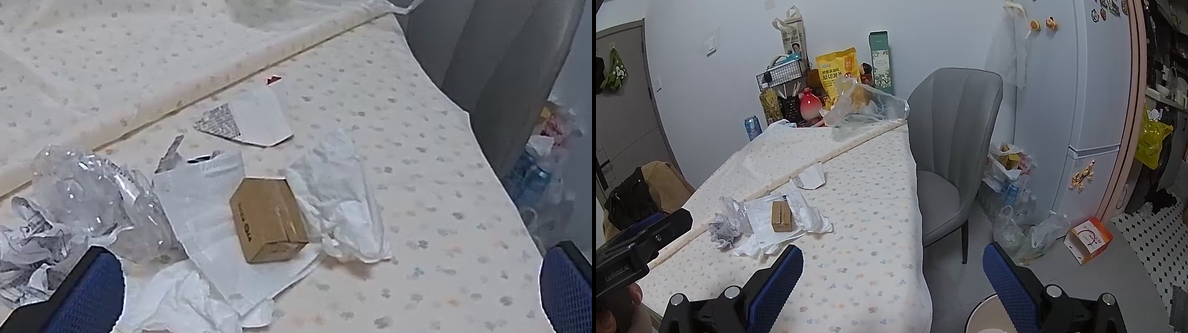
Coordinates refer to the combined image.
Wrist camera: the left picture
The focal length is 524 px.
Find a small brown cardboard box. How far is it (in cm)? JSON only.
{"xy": [270, 220], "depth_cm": 30.1}
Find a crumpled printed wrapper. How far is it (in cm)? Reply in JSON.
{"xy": [24, 256], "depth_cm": 23.3}
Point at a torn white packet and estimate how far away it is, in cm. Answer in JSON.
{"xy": [249, 117], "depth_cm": 43.0}
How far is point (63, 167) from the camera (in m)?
0.266
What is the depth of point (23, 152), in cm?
34.2
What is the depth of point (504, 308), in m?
0.314
